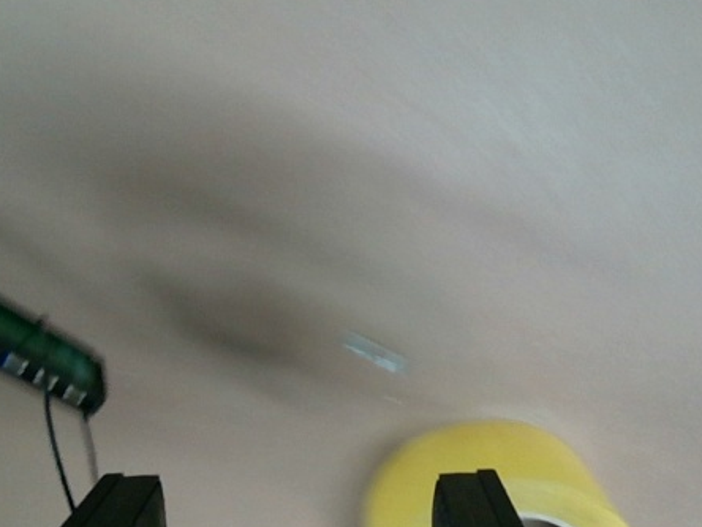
Along the camera's viewing axis, the point at (399, 11) is 235 millimetres out.
The estimated depth of the point at (127, 290) from the camera is 258 millimetres.
The z-distance from the camera to the point at (207, 222) is 252 millimetres.
From the point at (127, 290) to the point at (468, 113) it is 159 millimetres.
